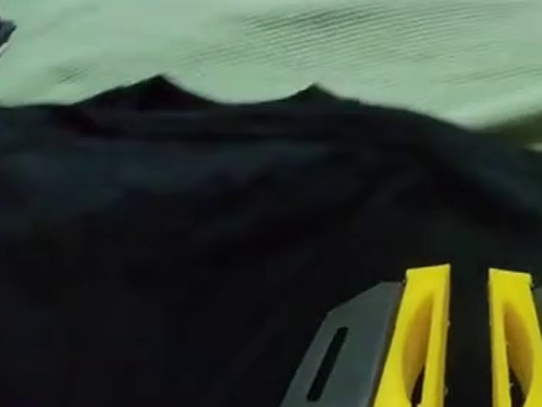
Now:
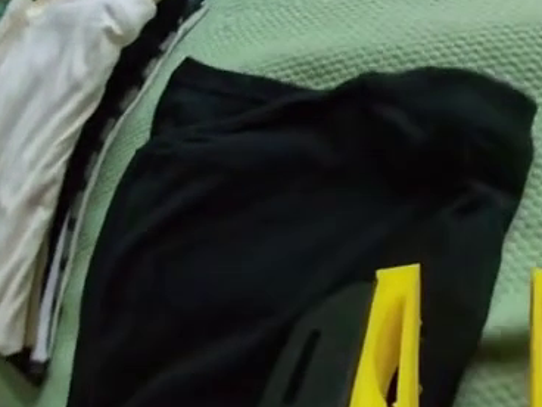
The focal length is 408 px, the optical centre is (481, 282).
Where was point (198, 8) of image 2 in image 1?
[6, 39]
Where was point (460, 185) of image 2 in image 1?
[138, 124]
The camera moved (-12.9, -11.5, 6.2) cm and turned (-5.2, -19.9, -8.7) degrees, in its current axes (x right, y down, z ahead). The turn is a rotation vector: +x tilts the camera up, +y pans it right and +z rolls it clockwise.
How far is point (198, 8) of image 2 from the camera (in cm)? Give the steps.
In image 1: (6, 39)
Lens distortion: too large to triangulate
Depth ~ 30.1 cm
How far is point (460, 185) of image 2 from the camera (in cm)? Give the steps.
In image 1: (138, 124)
Lens distortion: too large to triangulate
Depth ~ 21.9 cm
